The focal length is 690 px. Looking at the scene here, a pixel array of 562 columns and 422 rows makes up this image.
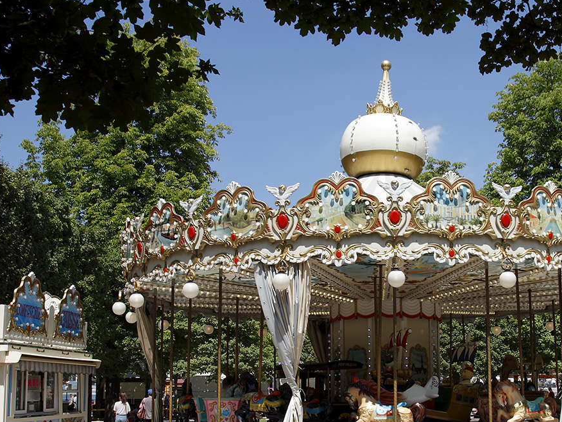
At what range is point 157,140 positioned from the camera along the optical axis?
26585mm

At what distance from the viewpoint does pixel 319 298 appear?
725 inches

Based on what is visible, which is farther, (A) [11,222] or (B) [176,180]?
(B) [176,180]

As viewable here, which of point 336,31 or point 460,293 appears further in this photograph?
point 460,293

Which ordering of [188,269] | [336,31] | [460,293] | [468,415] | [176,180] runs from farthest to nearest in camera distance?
[176,180] > [460,293] > [468,415] > [188,269] > [336,31]

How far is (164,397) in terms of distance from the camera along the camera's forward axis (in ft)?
71.4

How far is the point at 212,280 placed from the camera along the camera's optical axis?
14.7 m

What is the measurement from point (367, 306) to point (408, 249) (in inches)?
206

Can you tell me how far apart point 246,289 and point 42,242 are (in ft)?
26.8

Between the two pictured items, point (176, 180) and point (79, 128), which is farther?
point (176, 180)

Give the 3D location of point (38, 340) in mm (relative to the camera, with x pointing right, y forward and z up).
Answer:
(-5472, 15786, -2946)

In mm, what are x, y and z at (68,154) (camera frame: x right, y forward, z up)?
(-8169, 27471, 2131)

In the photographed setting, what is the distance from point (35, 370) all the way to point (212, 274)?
206 inches

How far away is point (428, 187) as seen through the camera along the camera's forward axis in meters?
11.3

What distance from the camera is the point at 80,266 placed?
2368 cm

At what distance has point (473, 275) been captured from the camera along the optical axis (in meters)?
14.7

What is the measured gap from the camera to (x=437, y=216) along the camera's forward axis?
1124 cm

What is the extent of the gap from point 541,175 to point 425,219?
1632 cm

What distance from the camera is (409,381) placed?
1404 centimetres

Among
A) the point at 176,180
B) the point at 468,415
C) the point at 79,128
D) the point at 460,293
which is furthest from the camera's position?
the point at 176,180

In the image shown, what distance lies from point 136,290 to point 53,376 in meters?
4.06

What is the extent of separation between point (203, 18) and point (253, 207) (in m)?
6.47

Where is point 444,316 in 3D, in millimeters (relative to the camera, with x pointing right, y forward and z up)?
(5587, 23032, -3595)
